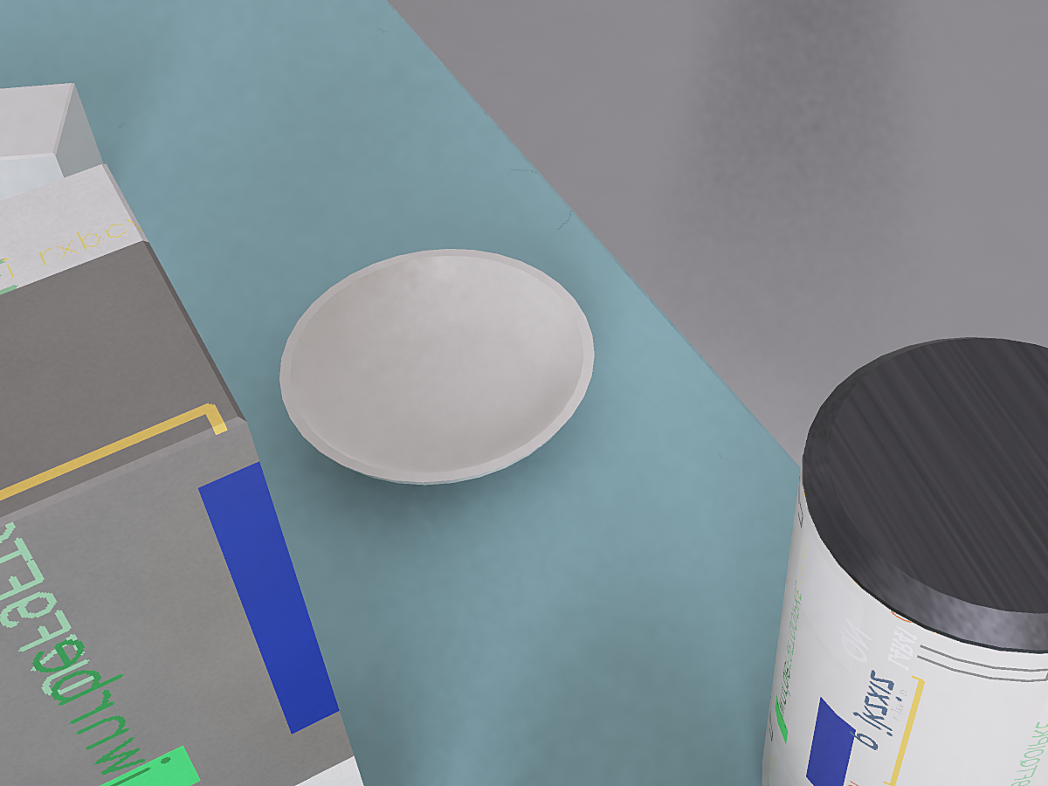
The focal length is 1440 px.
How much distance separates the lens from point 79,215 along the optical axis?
0.23 m

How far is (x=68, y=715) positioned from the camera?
21.9cm

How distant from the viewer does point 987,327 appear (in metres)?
1.47

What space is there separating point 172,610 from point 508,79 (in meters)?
1.63

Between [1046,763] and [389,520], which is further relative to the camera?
[389,520]

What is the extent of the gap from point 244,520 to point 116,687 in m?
0.04

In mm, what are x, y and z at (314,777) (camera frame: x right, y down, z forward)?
(-39, 71, 266)

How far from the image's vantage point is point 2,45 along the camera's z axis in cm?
55.3

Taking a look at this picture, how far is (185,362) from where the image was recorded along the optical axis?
0.664 ft

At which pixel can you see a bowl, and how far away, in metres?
(437,366), 0.423 metres

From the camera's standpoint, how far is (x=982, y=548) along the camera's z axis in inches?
9.03

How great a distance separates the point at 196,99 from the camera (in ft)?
1.72

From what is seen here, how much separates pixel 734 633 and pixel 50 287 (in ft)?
0.68

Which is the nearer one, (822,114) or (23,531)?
(23,531)

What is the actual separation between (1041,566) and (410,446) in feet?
0.69

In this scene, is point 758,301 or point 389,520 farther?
point 758,301

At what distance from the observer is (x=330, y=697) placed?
25.1cm

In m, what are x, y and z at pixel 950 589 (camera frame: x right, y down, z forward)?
(0.066, 0.031, 0.225)
